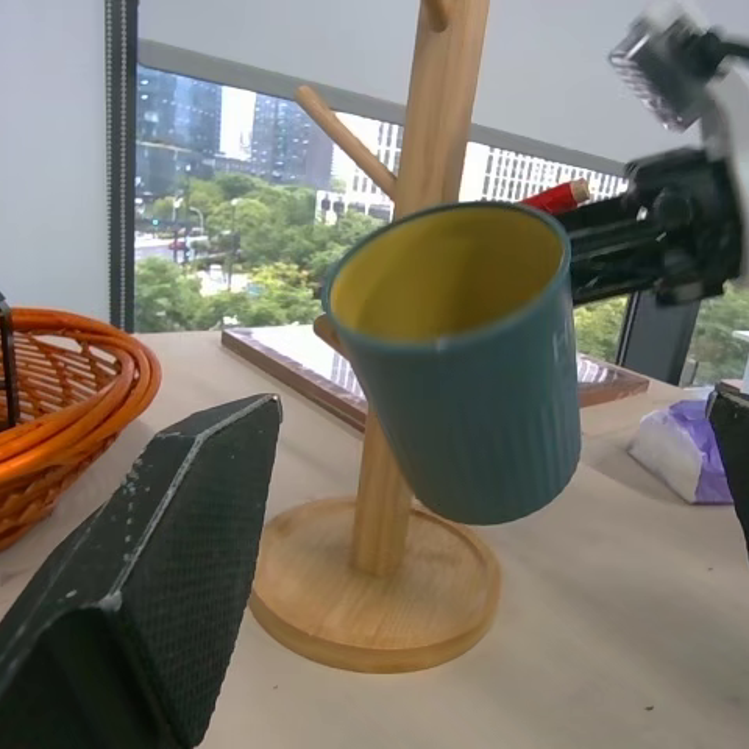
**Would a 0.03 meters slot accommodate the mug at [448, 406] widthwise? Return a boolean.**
False

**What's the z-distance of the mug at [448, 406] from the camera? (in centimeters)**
18.9 centimeters

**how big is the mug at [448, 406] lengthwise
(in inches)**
4.7 inches

